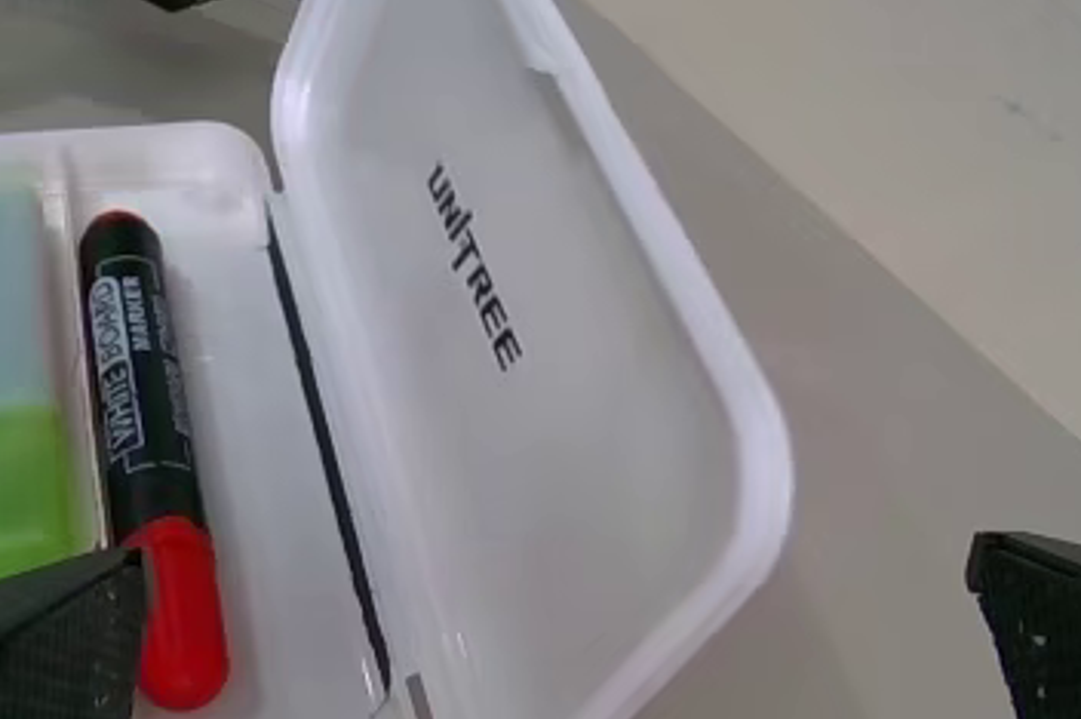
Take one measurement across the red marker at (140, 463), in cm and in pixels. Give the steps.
Physical size ≈ 1.9 cm
Edge pixels: (103, 470), (194, 454)
Size in the image = sqrt((194 - 103)^2 + (470 - 454)^2) = 92 px
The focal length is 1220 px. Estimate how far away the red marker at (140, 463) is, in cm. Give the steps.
Depth = focal length * physical size / size in the image = 1220 * 1.9 / 92 = 25.2 cm
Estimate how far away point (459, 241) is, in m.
0.23
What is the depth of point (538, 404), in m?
0.20
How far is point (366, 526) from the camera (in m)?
0.25
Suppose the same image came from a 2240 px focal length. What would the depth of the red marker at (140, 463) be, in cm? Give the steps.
Depth = focal length * physical size / size in the image = 2240 * 1.9 / 92 = 46.3 cm
